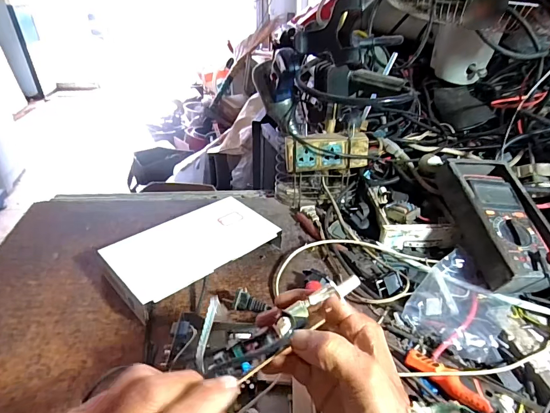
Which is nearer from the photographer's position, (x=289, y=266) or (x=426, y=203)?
(x=289, y=266)

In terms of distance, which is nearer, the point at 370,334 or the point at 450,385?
the point at 370,334

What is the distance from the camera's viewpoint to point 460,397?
371mm

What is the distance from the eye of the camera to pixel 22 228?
592 millimetres

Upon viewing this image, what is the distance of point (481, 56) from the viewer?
2.636 ft

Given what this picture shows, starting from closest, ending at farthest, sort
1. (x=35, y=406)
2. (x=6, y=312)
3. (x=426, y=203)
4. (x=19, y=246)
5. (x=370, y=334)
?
1. (x=370, y=334)
2. (x=35, y=406)
3. (x=6, y=312)
4. (x=19, y=246)
5. (x=426, y=203)

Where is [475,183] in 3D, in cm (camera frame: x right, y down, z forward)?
(30.7, -3.6, 55.3)

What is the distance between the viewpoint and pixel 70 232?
1.921ft

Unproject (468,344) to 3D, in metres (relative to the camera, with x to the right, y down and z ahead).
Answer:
(0.224, 0.159, 0.418)

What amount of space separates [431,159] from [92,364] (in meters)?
0.574

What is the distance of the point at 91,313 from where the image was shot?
463mm

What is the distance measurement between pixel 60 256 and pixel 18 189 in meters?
2.115

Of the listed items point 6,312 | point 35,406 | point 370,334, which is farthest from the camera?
point 6,312

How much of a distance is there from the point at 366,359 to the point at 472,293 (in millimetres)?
315

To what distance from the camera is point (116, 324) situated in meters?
0.450

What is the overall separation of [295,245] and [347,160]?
165mm

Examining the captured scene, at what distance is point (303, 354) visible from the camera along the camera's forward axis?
10.34 inches

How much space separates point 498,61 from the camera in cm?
87.3

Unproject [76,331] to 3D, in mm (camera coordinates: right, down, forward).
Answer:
(-230, 144, 439)

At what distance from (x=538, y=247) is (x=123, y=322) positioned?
1.779 feet

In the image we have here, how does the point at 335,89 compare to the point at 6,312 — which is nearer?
the point at 6,312

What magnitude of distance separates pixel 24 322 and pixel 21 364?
0.192ft

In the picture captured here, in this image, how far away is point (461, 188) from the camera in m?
0.533
